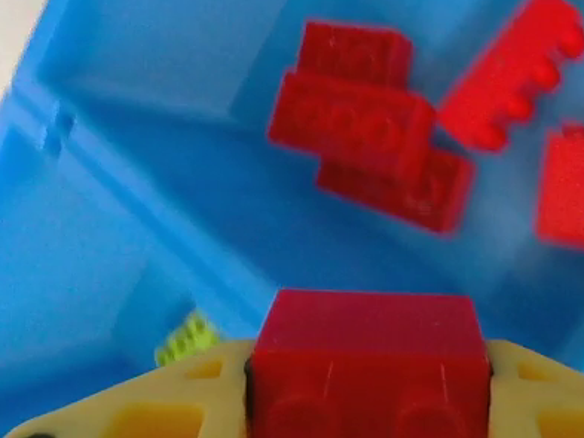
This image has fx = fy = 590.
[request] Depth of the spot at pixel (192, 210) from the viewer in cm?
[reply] roughly 19.0 centimetres
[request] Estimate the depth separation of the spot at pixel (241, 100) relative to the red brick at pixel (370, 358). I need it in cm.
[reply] roughly 23.1 centimetres
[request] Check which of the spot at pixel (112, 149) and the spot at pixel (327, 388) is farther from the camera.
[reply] the spot at pixel (112, 149)
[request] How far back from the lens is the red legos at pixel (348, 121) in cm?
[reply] roughly 22.6 centimetres
